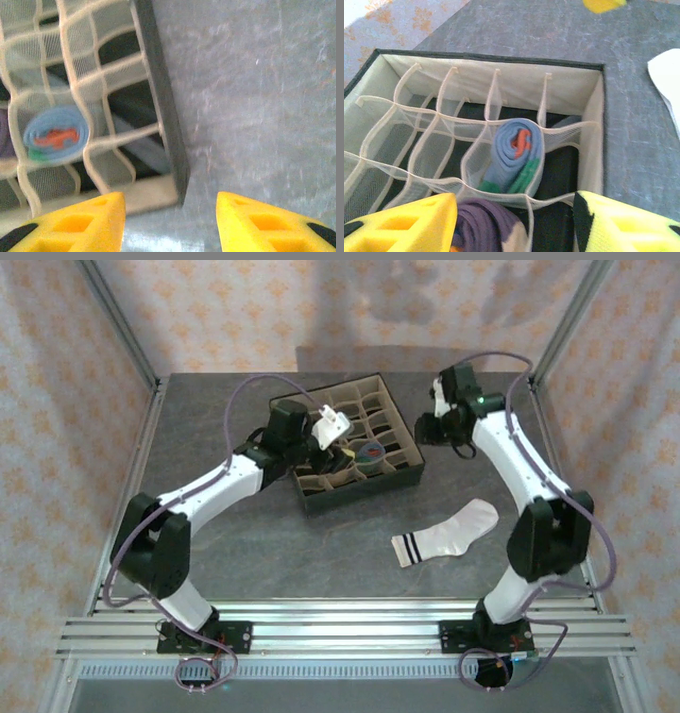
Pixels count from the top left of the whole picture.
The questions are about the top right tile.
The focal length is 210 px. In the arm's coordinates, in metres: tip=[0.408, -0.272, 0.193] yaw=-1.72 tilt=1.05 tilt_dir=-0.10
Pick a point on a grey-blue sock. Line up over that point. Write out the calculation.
Grey-blue sock: pixel (517, 155)
Where the gripper would land: (523, 235)
Error right in the image ≈ -0.002 m
Error up in the image ≈ 0.066 m
Image right, in the arm's axes = (cos(yaw), sin(yaw)) = (cos(-1.72), sin(-1.72)) = (-0.149, -0.989)
Image up, in the arm's axes = (-sin(yaw), cos(yaw)) = (0.989, -0.149)
Move = error right × image right + error up × image up = -0.002 × (-0.149, -0.989) + 0.066 × (0.989, -0.149) = (0.066, -0.008) m
New position = tip + move = (0.408, -0.272) + (0.066, -0.008) = (0.474, -0.280) m
Length of the move = √(0.066² + (-0.008)²) = 0.066 m
Lined up to begin with (within 0.02 m)? 0.066 ≥ 0.02, so no
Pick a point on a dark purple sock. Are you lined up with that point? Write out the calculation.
Dark purple sock: pixel (483, 226)
Where the gripper would land: (523, 235)
Error right in the image ≈ -0.033 m
Error up in the image ≈ 0.004 m
Image right, in the arm's axes = (cos(yaw), sin(yaw)) = (cos(-1.72), sin(-1.72)) = (-0.149, -0.989)
Image up, in the arm's axes = (-sin(yaw), cos(yaw)) = (0.989, -0.149)
Move = error right × image right + error up × image up = -0.033 × (-0.149, -0.989) + 0.004 × (0.989, -0.149) = (0.009, 0.032) m
New position = tip + move = (0.408, -0.272) + (0.009, 0.032) = (0.417, -0.240) m
Length of the move = √(0.009² + 0.032²) = 0.033 m
Lined up (within 0.02 m)? 0.033 ≥ 0.02, so no
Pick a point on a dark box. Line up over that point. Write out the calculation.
Dark box: pixel (501, 58)
Where the gripper would land: (523, 235)
Error right in the image ≈ -0.020 m
Error up in the image ≈ 0.198 m
Image right, in the arm's axes = (cos(yaw), sin(yaw)) = (cos(-1.72), sin(-1.72)) = (-0.149, -0.989)
Image up, in the arm's axes = (-sin(yaw), cos(yaw)) = (0.989, -0.149)
Move = error right × image right + error up × image up = -0.020 × (-0.149, -0.989) + 0.198 × (0.989, -0.149) = (0.199, -0.010) m
New position = tip + move = (0.408, -0.272) + (0.199, -0.010) = (0.607, -0.282) m
Length of the move = √(0.199² + (-0.010)²) = 0.199 m
Lined up to begin with (within 0.02 m)? 0.199 ≥ 0.02, so no
